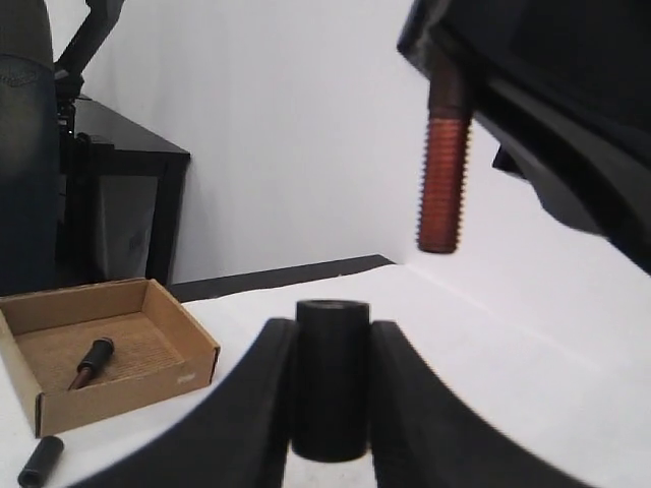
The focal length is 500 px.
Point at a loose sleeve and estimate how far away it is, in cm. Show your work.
Pixel: (39, 459)
Edge pixels: (30, 456), (52, 469)
Apparent size = √((52 − 30)² + (469 − 456)²) = 26 px
Physical size ≈ 1.7 cm
Distance from the camera = focal length × physical size ÷ apparent size = 500 × 1.7 ÷ 26 = 32.7 cm
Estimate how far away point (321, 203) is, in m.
1.06
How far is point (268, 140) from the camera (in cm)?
117.5
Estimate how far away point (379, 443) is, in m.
0.10
